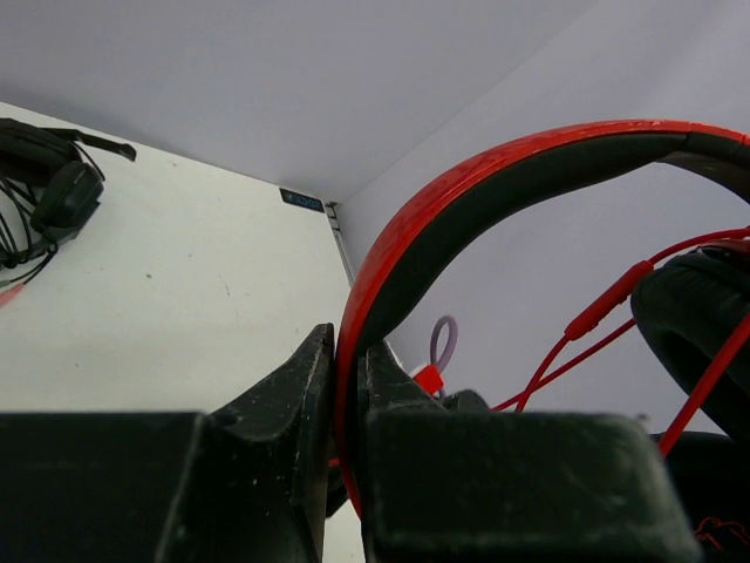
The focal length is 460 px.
The estimated length of the black-padded ear cup near 68,202 is 7.6 centimeters.
Depth comparison of the headphones near 688,304 and the black-padded ear cup near 68,202: the farther is the black-padded ear cup.
